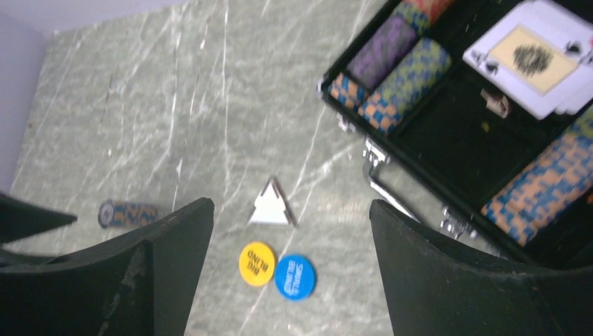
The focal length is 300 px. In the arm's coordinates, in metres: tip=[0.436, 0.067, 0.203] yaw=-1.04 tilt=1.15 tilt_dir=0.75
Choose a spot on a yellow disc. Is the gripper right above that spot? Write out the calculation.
Yellow disc: pixel (258, 258)
Going straight down, the gripper lands at: (377, 222)
Offset right in the picture: about -0.143 m
Offset up in the picture: about -0.040 m
Picture right, in the arm's axes = (cos(yaw), sin(yaw)) = (cos(-1.04), sin(-1.04)) = (0.506, -0.862)
Picture up, in the arm's axes = (-sin(yaw), cos(yaw)) = (0.862, 0.506)
Move = offset right * picture right + offset up * picture up = -0.143 * (0.506, -0.862) + (-0.040) * (0.862, 0.506) = (-0.107, 0.103) m
Goal = tip + move = (0.436, 0.067) + (-0.107, 0.103) = (0.329, 0.170) m
Distance to move = sqrt((-0.107)^2 + 0.103^2) = 0.149 m
Lined up (within 0.02 m)? 0.149 >= 0.02, so no
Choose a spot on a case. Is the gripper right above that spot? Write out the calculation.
Case: pixel (463, 160)
Going straight down, the gripper lands at: (377, 222)
Offset right in the picture: about 0.087 m
Offset up in the picture: about 0.055 m
Picture right, in the arm's axes = (cos(yaw), sin(yaw)) = (cos(-1.04), sin(-1.04)) = (0.506, -0.862)
Picture up, in the arm's axes = (-sin(yaw), cos(yaw)) = (0.862, 0.506)
Move = offset right * picture right + offset up * picture up = 0.087 * (0.506, -0.862) + 0.055 * (0.862, 0.506) = (0.091, -0.047) m
Goal = tip + move = (0.436, 0.067) + (0.091, -0.047) = (0.527, 0.020) m
Distance to move = sqrt(0.091^2 + (-0.047)^2) = 0.102 m
Lined up (within 0.02 m)? 0.102 >= 0.02, so no
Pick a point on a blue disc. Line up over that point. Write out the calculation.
Blue disc: pixel (295, 272)
Going straight down, the gripper lands at: (377, 222)
Offset right in the picture: about -0.094 m
Offset up in the picture: about -0.054 m
Picture right, in the arm's axes = (cos(yaw), sin(yaw)) = (cos(-1.04), sin(-1.04)) = (0.506, -0.862)
Picture up, in the arm's axes = (-sin(yaw), cos(yaw)) = (0.862, 0.506)
Move = offset right * picture right + offset up * picture up = -0.094 * (0.506, -0.862) + (-0.054) * (0.862, 0.506) = (-0.094, 0.054) m
Goal = tip + move = (0.436, 0.067) + (-0.094, 0.054) = (0.342, 0.121) m
Distance to move = sqrt((-0.094)^2 + 0.054^2) = 0.108 m
Lined up already (within 0.02 m)? 0.108 >= 0.02, so no
